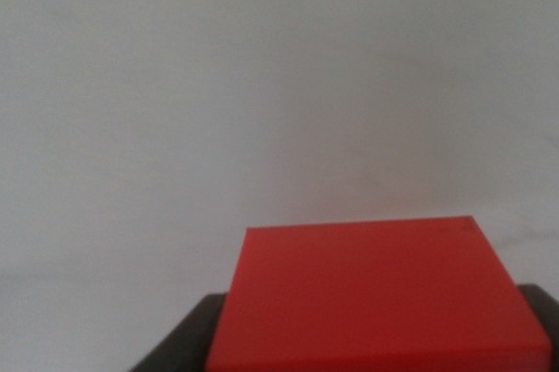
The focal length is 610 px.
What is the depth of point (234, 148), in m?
0.168
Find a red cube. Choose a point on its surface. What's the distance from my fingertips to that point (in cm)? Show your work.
Where the fingertips would meet: at (378, 343), depth ≈ 11.9 cm
Red cube: at (381, 333), depth ≈ 9.8 cm
Forward = object depth - fingertip depth = 9.8 - 11.9 = -2.1 cm
Right of the fingertips ≈ 0.0 cm
Down from the fingertips ≈ -0.7 cm
Straight-line distance = √(forward² + right² + down²) = √((-2.1)² + 0.0² + (-0.7)²) = 2.2 cm
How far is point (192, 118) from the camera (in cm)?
16.5
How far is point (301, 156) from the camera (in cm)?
17.0
